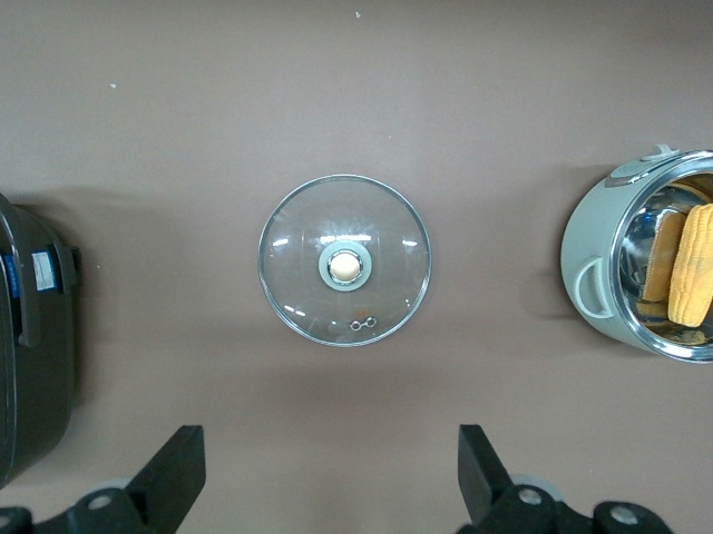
Q1. Estimate the distance from the camera to the surface at (111, 140).
a. 57.9 centimetres
b. 32.3 centimetres
A1. a

Q2. please estimate depth for the surface at (109, 137)
a. 57.8 centimetres
b. 34.6 centimetres
A2. a

Q3. How far does the camera sit from the surface at (68, 83)?
a. 57.0 centimetres
b. 143.1 centimetres
c. 35.9 centimetres
d. 90.3 centimetres
A3. a

Q4. Depth estimate for the surface at (95, 179), please.
a. 58.4 centimetres
b. 20.6 centimetres
c. 12.3 centimetres
d. 34.7 centimetres
A4. a

Q5. The surface at (95, 179) to the surface at (109, 137), how far?
a. 1.8 centimetres
b. 1.0 centimetres
c. 3.3 centimetres
d. 6.1 centimetres
A5. d

Q6. Tell me how far into the scene the surface at (287, 150) sits, measured from the camera.
a. 40.8 centimetres
b. 58.6 centimetres
A6. b

